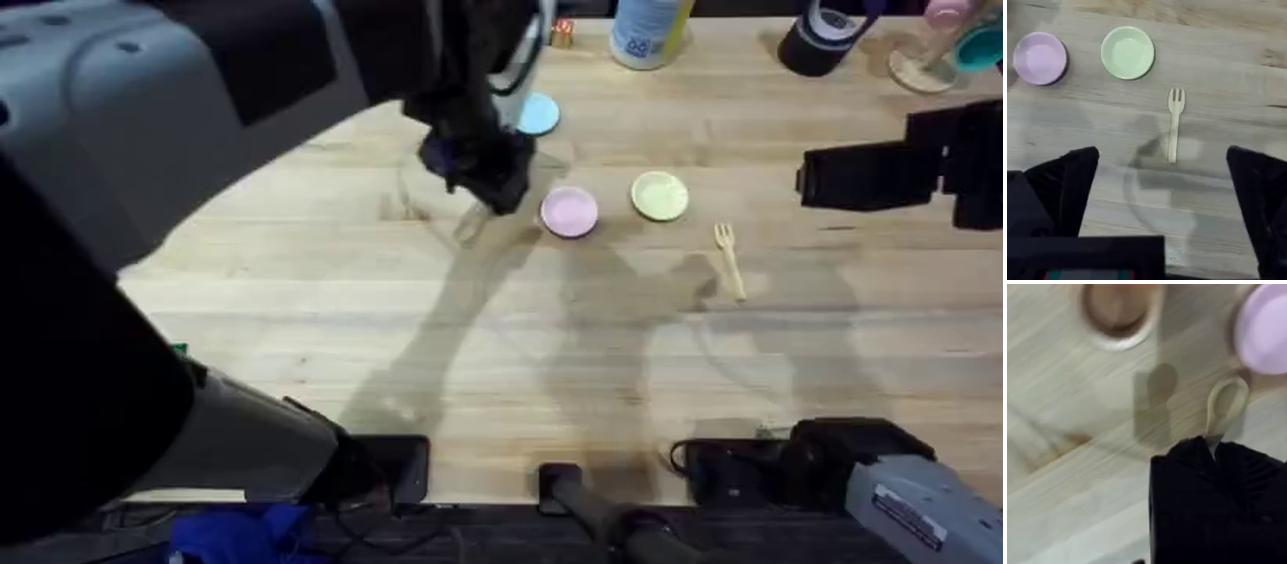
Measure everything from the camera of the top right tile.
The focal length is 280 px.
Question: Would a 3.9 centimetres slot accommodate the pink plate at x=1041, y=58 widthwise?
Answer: No

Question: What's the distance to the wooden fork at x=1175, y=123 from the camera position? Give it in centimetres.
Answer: 43.0 centimetres

